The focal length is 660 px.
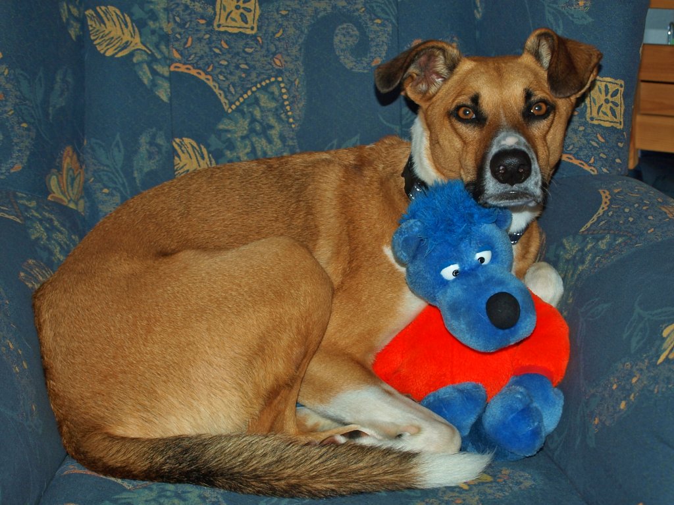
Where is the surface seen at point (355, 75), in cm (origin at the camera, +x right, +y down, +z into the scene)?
(9, -83, 309)

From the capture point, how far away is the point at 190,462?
1.99 meters

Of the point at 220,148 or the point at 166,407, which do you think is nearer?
the point at 166,407

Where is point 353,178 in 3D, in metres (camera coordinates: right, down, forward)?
(0.07, -0.33, 2.94)

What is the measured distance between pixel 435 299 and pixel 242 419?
0.78 m

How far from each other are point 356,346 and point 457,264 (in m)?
0.62

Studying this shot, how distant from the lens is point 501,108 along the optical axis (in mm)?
2615

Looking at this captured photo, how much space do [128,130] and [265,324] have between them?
1.34 meters

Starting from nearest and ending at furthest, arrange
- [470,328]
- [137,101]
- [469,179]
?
[470,328] < [469,179] < [137,101]

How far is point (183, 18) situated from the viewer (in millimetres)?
3049

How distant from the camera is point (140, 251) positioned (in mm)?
2537

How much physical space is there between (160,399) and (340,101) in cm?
163

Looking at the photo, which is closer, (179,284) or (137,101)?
(179,284)

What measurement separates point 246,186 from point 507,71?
1203 millimetres

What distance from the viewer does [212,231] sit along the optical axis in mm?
2758

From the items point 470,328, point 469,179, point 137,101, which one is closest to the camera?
point 470,328

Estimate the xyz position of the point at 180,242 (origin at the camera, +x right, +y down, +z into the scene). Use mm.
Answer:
(-638, -40, 2678)

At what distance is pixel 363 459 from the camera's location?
6.55ft

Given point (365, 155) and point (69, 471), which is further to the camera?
point (365, 155)

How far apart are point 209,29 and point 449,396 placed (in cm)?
197

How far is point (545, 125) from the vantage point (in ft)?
8.73

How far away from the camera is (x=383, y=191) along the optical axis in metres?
2.86

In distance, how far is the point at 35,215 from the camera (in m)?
2.73
